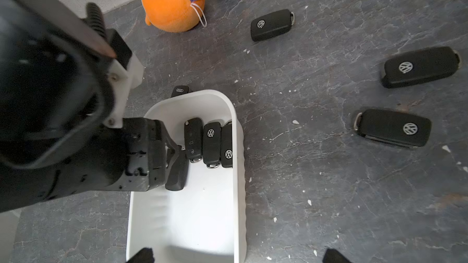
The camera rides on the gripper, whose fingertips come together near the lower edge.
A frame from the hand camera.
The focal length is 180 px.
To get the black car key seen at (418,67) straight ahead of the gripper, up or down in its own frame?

up

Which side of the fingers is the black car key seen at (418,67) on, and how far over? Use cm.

right: 20.2 centimetres

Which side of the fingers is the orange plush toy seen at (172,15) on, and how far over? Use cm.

left: 11.7 centimetres

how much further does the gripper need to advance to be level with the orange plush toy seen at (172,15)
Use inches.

11.7 inches

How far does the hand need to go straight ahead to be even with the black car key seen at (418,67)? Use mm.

161 millimetres

